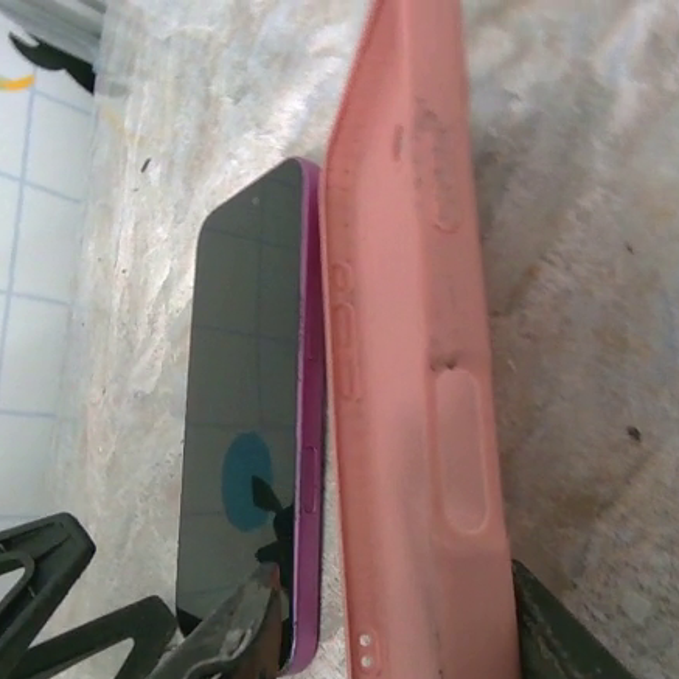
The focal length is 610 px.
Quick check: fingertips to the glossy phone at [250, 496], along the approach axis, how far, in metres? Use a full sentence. In the gripper's forward direction, the gap from the tips to the glossy phone at [250, 496] measures 0.071 m.
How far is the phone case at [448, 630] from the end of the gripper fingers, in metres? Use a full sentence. The phone case at [448, 630] lies roughly 0.022 m from the fingertips.
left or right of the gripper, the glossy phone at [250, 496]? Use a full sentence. With the gripper as reference, the glossy phone at [250, 496] sits to the left.
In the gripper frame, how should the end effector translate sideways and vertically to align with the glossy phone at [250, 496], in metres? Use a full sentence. The alignment correction needed for the glossy phone at [250, 496] in the gripper's frame is 0.039 m to the left and 0.035 m down.
